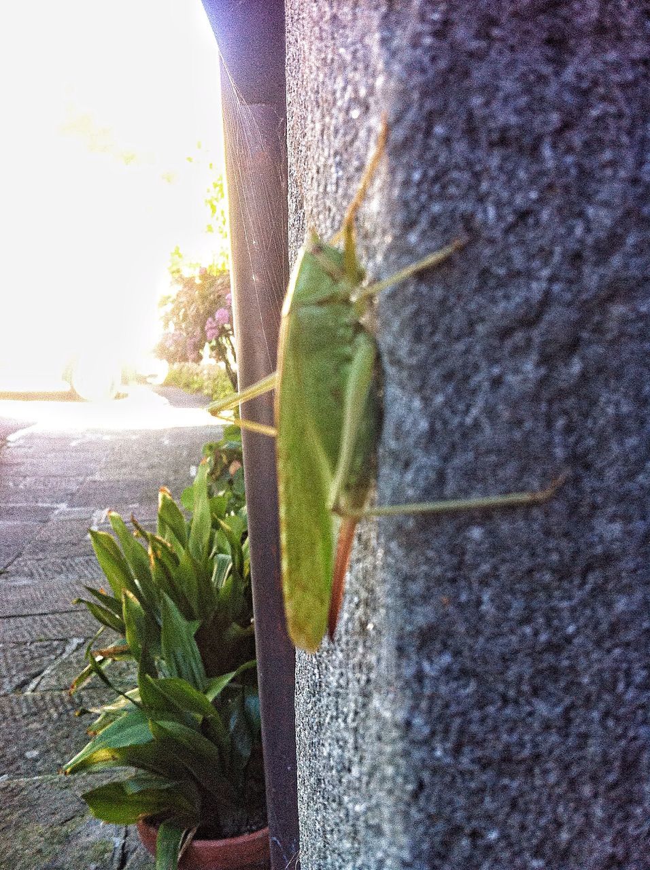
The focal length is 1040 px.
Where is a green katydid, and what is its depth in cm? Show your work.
Pixel: (330, 425)
Edges: (313, 651), (383, 124)
Apparent span = sqrt((383 - 313)**2 + (651 - 124)**2) = 532 px
True span ~ 6.3 cm
Depth = focal length * true span / apparent span = 1040 * 6.3 / 532 = 12.3 cm
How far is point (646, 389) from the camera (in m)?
0.12
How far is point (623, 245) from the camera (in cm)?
11.6
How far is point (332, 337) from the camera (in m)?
0.12
